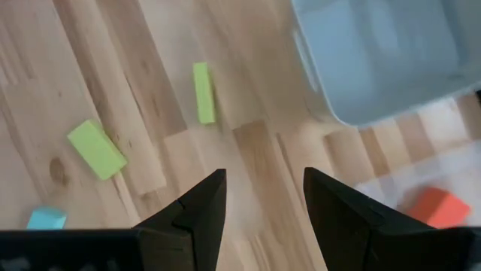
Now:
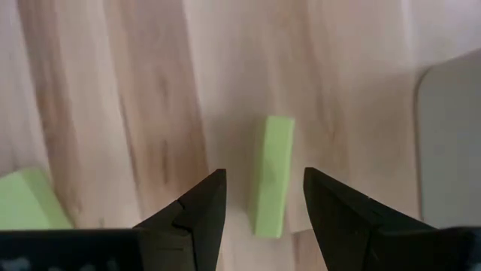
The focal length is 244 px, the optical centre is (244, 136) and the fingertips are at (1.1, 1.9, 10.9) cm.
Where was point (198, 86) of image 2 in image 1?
[162, 60]
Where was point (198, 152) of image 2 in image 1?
[170, 94]
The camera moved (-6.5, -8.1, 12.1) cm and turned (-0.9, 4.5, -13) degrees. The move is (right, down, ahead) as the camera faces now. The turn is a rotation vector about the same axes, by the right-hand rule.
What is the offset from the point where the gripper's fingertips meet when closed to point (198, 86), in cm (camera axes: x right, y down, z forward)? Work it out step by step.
In image 1: (162, 60)
Lens distortion: small
Without the rotation = (162, 60) rotated by (0.9, -4.5, 13) degrees = (160, 34)
Parallax in y = 34 - 86 = -52 px
Pixels from centre = 34 - 136 = -102 px
Depth = (focal length · move down - pixels from centre · move ahead) / parallax = (244 · (-8.1) - (-102) · 12.1) / (-52) = (-1976.4 - (-1234.2)) / (-52) = -742.2 / (-52) = 14.3 cm
Right of the camera = (x - centre x) · depth / focal length = (198 - 244) · 14.3 / 244 = -2.7 cm
Down from the camera = (y - centre y) · depth / focal length = (86 - 136) · 14.3 / 244 = -2.9 cm
From the fingertips = (right, down, depth) - fingertips = (-2.7, -2.9, 14.3) - (1.1, 1.9, 10.9) = (-3.8, -4.8, 3.4) cm
Between the fingers? no
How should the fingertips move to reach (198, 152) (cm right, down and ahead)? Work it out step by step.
In image 1: (170, 94)
Lens distortion: small
Without the rotation = (170, 94) rotated by (0.9, -4.5, 13) degrees = (161, 71)
Parallax in y = 71 - 152 = -81 px
Pixels from centre = 71 - 136 = -65 px
Depth = (focal length · move down - pixels from centre · move ahead) / parallax = (244 · (-8.1) - (-65) · 12.1) / (-81) = (-1976.4 - (-786.5)) / (-81) = -1189.9 / (-81) = 14.7 cm
Right of the camera = (x - centre x) · depth / focal length = (198 - 244) · 14.7 / 244 = -2.8 cm
Down from the camera = (y - centre y) · depth / focal length = (152 - 136) · 14.7 / 244 = 1.0 cm
From the fingertips = (right, down, depth) - fingertips = (-2.8, 1.0, 14.7) - (1.1, 1.9, 10.9) = (-3.9, -0.9, 3.8) cm
Between the fingers? no
